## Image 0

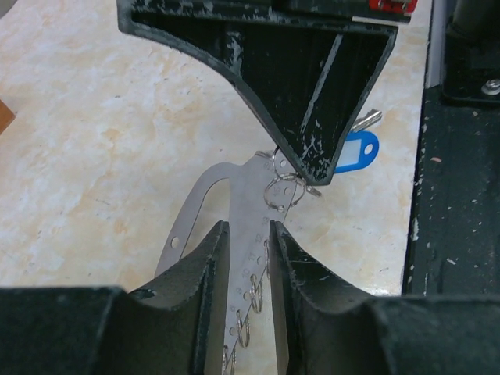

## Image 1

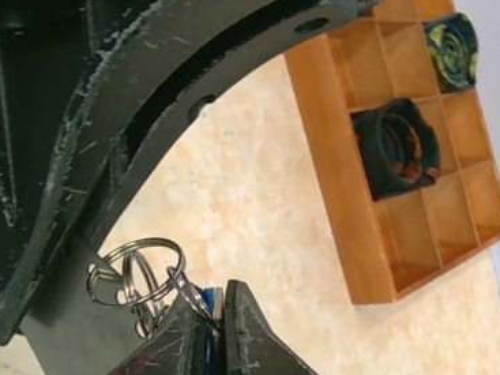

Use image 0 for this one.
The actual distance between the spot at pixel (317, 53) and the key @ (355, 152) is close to 65 millimetres.
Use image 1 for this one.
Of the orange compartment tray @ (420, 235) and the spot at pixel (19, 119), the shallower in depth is the spot at pixel (19, 119).
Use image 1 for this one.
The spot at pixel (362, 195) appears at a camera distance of 521 millimetres.
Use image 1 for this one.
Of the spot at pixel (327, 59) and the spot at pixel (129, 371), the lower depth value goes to the spot at pixel (129, 371).
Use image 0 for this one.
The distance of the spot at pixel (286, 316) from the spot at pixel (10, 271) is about 259 millimetres.
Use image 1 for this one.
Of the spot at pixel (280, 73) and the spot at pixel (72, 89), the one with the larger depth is the spot at pixel (280, 73).
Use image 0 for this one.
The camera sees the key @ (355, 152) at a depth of 179 millimetres.
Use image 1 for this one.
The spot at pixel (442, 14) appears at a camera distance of 699 millimetres.
